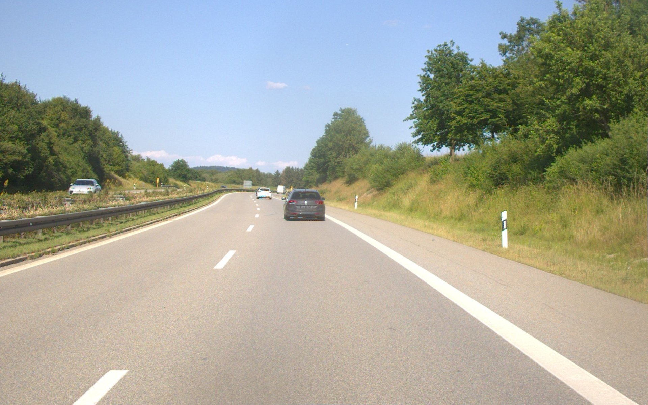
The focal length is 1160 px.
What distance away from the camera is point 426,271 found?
66.7 ft

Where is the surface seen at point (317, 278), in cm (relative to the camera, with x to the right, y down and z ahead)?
(-8, 129, 1883)

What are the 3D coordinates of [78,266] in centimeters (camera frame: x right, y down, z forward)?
(-445, 124, 2119)

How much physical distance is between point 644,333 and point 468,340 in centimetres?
194

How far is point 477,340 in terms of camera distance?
11.3m

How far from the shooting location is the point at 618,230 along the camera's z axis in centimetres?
3191

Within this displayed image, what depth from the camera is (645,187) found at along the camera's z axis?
35146 mm

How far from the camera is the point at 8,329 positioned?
12.2m

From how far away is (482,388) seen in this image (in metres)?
8.67

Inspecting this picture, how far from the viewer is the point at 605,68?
4550 centimetres

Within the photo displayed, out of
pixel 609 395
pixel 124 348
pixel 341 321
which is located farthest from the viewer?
pixel 341 321

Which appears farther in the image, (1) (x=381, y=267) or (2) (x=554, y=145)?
(2) (x=554, y=145)

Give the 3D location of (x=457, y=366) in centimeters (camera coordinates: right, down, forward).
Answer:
(114, 140, 972)

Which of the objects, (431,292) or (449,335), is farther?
(431,292)

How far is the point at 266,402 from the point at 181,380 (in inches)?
46.6

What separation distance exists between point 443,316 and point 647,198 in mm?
21868

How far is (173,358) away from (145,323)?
250 centimetres

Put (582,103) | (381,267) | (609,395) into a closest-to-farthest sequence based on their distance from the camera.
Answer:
(609,395) → (381,267) → (582,103)

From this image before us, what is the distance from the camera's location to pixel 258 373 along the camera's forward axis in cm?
941

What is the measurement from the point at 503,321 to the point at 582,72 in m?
34.0

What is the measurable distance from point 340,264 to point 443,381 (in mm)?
13088

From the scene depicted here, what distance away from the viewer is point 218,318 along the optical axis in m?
13.3

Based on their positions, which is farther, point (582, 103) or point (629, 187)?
point (582, 103)
